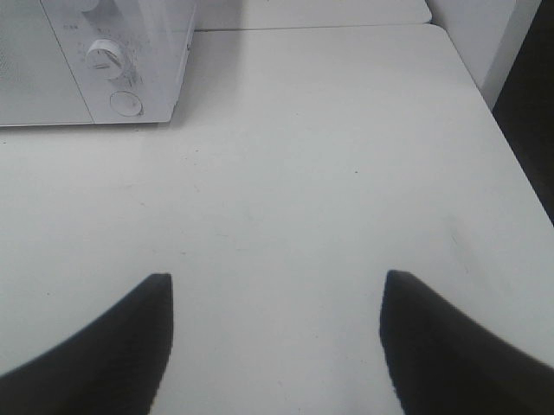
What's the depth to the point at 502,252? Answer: About 41.3 cm
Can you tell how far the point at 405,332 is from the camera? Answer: About 10.3 cm
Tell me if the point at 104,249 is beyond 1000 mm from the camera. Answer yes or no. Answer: No
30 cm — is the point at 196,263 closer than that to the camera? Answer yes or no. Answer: No
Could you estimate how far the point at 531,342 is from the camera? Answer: About 35.6 cm
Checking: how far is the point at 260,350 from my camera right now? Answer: About 35.6 cm
